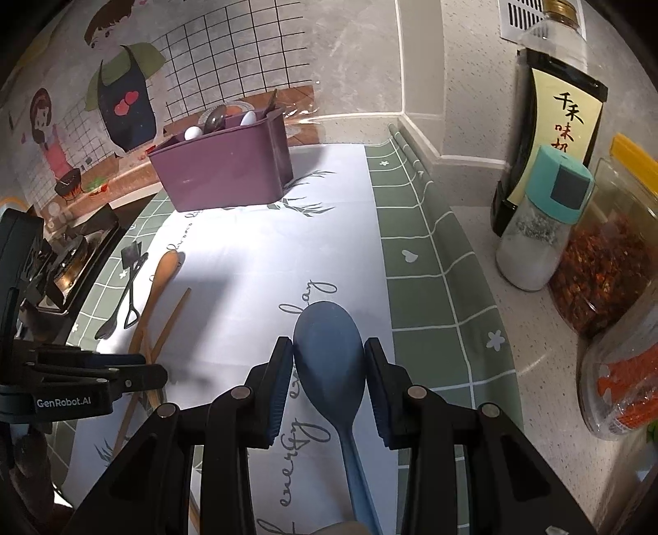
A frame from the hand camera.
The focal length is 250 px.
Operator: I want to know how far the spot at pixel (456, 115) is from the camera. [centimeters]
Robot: approx. 18.9 cm
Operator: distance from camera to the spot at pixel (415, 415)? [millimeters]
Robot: approx. 70 mm
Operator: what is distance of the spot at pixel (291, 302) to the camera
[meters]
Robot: approx. 0.197 m
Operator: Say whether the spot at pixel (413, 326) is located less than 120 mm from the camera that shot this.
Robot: no
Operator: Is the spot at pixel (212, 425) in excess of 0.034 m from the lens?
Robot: yes
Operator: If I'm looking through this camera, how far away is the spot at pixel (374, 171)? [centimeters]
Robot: approx. 32.0 cm
